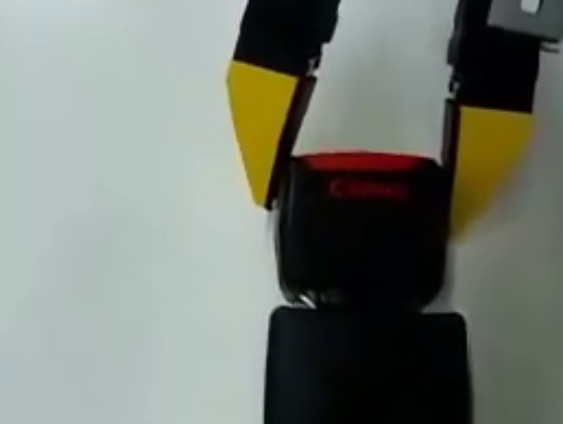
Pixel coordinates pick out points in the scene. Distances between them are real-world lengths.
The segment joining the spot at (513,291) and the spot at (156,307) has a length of 12.4 cm.
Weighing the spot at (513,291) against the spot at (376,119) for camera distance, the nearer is the spot at (513,291).
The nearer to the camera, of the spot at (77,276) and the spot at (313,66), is the spot at (313,66).
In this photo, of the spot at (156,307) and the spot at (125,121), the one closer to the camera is the spot at (156,307).
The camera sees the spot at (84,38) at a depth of 23.7 cm.
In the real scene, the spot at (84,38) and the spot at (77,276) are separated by 14.8 cm, point to point.
